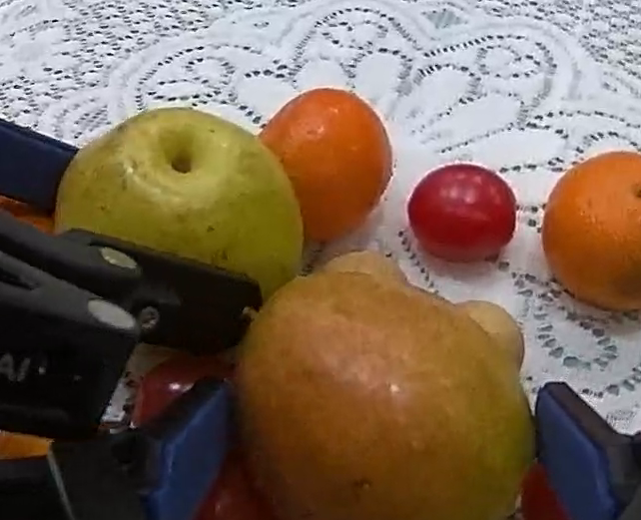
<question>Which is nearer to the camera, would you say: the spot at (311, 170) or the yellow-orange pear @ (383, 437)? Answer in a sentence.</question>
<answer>The spot at (311, 170) and the yellow-orange pear @ (383, 437) differ in depth, and the closer of them is the yellow-orange pear @ (383, 437).</answer>
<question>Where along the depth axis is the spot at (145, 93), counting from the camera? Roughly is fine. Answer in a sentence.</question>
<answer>The spot at (145, 93) lies at roughly 30cm from the camera.</answer>
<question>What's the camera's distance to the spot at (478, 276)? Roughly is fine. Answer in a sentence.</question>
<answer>The distance between the lens and the spot at (478, 276) is 23cm.</answer>
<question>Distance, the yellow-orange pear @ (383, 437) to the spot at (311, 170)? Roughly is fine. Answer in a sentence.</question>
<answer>Taking depth into account, the yellow-orange pear @ (383, 437) and the spot at (311, 170) are 10cm apart.</answer>
